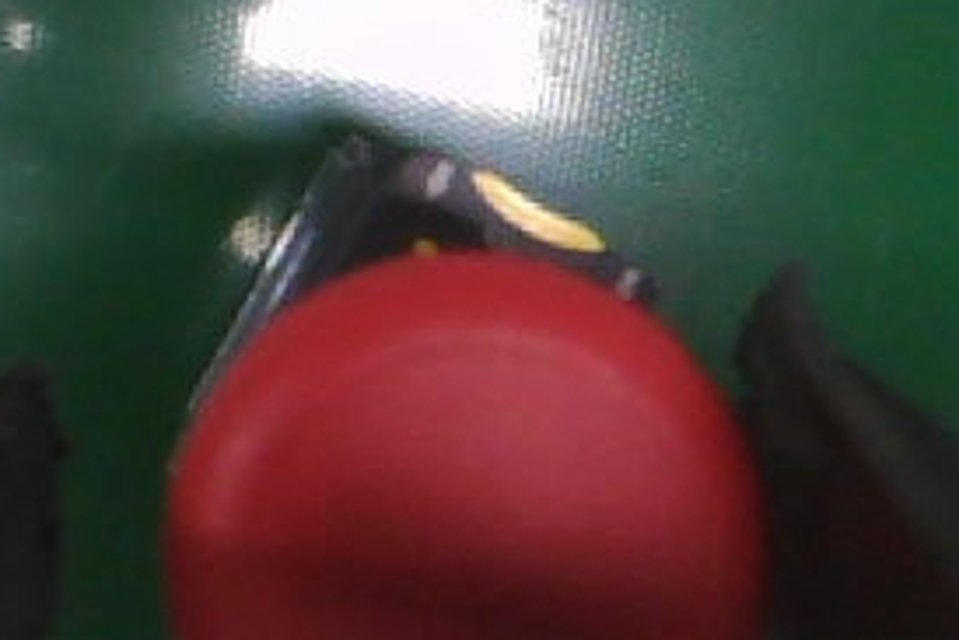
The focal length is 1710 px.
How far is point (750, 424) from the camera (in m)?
0.116
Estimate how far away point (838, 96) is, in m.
0.189
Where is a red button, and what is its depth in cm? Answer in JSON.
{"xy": [463, 526], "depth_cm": 10.7}
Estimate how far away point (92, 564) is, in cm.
18.1
